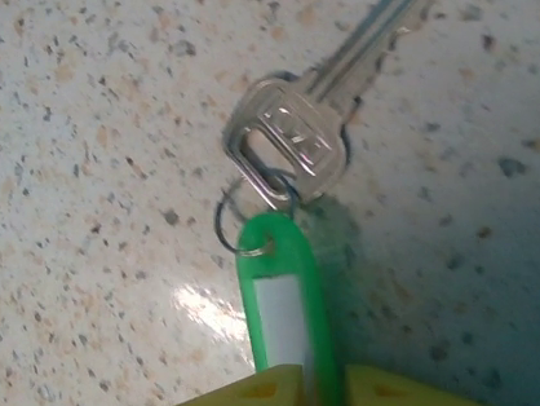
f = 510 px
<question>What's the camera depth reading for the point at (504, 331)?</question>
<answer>8.1 cm</answer>
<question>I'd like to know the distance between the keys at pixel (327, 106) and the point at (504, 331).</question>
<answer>5.1 cm</answer>
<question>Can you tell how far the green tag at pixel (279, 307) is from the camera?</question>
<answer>9.5 cm</answer>
